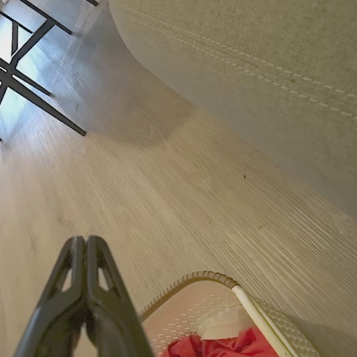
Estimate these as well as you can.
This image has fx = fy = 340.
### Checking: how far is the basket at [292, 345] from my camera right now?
Its depth is about 36.2cm.

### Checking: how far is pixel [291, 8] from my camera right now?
Its depth is about 20.3cm.

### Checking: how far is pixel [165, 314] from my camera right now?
Its depth is about 45.8cm.

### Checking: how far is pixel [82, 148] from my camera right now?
Its depth is about 104.8cm.

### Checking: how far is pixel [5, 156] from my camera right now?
Its depth is about 159.2cm.

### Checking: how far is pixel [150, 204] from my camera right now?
Its depth is about 74.7cm.

